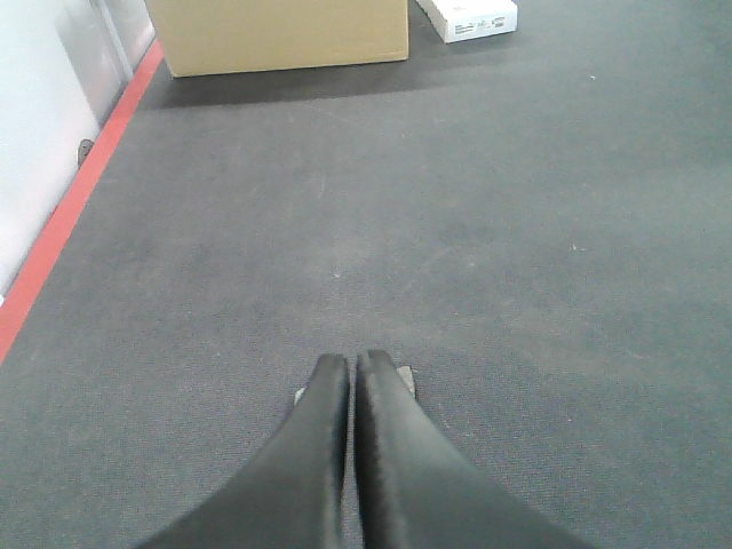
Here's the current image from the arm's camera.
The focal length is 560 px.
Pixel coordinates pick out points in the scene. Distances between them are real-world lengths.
direct distance the spot at <300, 98>–the spot at <311, 149>	162 mm
depth to the spot at <300, 98>	977 mm
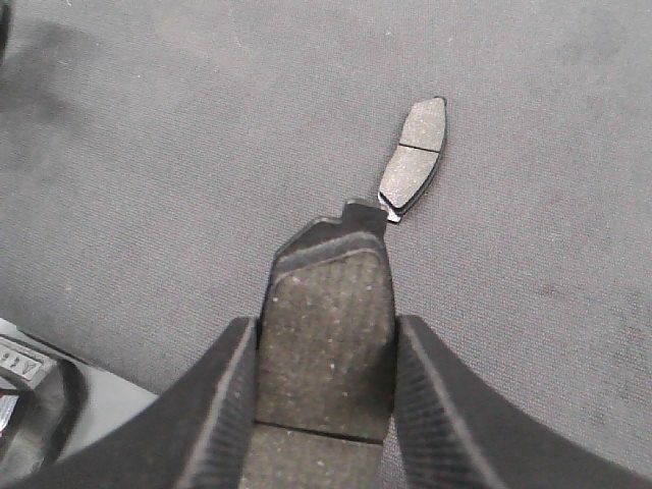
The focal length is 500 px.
direct distance the spot at <349, 368>–the spot at <166, 335>	302 mm
depth to the spot at <561, 434>	322 mm
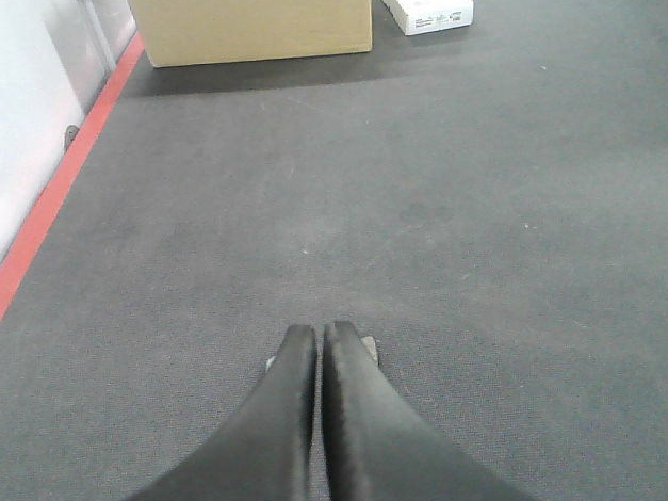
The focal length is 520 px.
direct distance the spot at <127, 149>–the spot at <407, 386>	618 mm
depth to the spot at <199, 242>	683 mm
